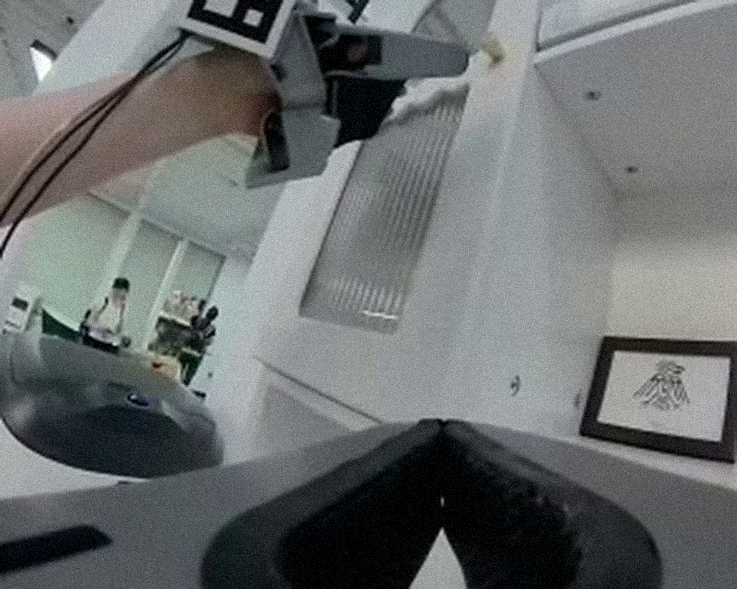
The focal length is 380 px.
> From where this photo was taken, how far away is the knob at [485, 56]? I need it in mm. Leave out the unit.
306
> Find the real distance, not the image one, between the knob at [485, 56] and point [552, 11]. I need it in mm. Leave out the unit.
80
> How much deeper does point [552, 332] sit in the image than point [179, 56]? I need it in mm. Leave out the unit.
87
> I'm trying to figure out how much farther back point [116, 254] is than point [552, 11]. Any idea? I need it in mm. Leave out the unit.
5586
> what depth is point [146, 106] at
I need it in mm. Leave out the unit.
209
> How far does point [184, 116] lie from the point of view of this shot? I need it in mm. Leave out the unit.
221
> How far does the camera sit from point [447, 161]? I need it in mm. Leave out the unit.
294
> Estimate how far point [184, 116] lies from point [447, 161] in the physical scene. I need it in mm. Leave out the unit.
198
